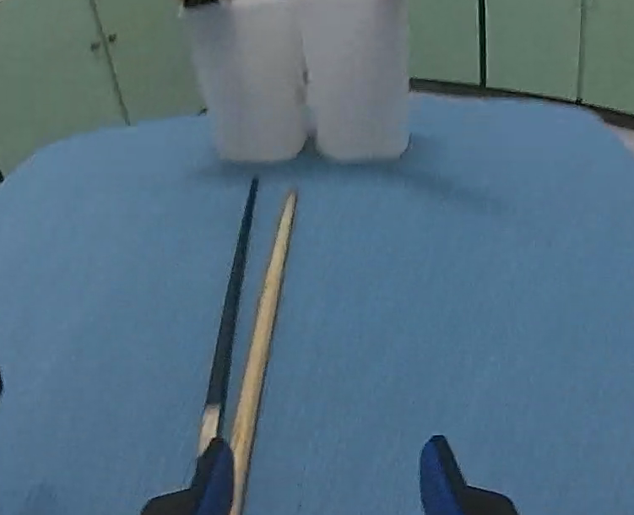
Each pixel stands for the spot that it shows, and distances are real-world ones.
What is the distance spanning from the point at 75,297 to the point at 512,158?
0.298 metres

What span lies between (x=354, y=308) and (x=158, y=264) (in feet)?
0.402

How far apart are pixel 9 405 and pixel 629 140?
1.804 meters

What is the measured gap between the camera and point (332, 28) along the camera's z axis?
0.301 meters

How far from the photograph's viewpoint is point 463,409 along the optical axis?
0.595 feet

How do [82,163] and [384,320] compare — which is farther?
[82,163]

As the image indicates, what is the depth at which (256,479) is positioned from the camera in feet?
0.552

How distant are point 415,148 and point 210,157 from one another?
15.9cm

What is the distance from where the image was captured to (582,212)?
10.97 inches

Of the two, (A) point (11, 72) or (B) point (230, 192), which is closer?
(B) point (230, 192)

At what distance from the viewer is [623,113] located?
1535mm

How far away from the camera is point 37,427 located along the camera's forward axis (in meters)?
0.200

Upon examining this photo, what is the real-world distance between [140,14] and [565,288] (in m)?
1.748

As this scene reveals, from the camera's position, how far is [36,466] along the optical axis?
0.182 metres

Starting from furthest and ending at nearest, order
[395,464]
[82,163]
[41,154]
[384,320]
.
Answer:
[41,154] > [82,163] > [384,320] > [395,464]

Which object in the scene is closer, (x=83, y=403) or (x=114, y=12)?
(x=83, y=403)

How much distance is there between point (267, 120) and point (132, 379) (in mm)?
209

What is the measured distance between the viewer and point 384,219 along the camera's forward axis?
0.964 ft

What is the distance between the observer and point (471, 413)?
0.588ft

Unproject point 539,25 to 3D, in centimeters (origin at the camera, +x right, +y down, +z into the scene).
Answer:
(75.1, -81.6, 154.2)

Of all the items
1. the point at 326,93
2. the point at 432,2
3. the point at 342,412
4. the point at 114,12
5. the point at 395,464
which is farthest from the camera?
the point at 432,2

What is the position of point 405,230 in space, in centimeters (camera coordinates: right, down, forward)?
(4.8, -1.5, 28.2)

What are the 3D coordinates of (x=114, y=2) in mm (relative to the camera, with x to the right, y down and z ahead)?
(-659, -851, 1468)
